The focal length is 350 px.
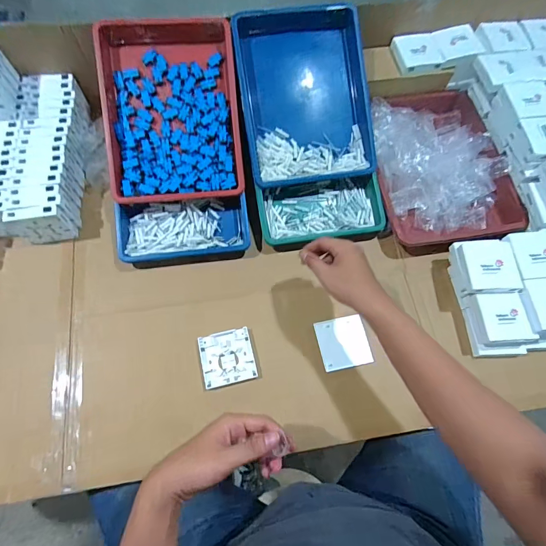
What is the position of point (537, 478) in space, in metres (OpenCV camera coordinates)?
(0.259, 0.202, 0.343)

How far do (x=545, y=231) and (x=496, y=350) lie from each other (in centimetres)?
23.3

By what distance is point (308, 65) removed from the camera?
2.252 ft

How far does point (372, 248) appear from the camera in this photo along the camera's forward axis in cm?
69.3

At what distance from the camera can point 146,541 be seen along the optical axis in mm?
350

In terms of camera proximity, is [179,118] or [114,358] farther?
[179,118]

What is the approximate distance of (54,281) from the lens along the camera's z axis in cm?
64.1

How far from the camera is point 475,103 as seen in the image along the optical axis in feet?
2.49

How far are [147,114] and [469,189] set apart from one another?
63.5 cm

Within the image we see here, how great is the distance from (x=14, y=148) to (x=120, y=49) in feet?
0.86

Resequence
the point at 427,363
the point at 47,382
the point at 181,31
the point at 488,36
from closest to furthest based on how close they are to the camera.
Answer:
the point at 427,363, the point at 47,382, the point at 181,31, the point at 488,36

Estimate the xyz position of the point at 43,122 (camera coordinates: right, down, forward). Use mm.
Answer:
(-431, -282, 660)

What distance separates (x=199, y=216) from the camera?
67.2 centimetres

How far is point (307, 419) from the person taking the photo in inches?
22.79

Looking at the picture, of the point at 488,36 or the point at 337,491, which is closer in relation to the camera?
the point at 337,491

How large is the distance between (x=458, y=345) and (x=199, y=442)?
0.47 metres

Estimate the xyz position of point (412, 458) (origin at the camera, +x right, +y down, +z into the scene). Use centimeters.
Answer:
(22.2, 29.5, 55.8)

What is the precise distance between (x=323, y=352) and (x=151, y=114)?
1.756 feet

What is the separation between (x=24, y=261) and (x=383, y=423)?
697mm

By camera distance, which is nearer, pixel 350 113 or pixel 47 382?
pixel 47 382

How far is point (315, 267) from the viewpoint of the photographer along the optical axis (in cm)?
51.3

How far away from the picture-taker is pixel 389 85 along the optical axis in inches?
28.52

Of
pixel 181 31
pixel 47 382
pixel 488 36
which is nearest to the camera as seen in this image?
pixel 47 382
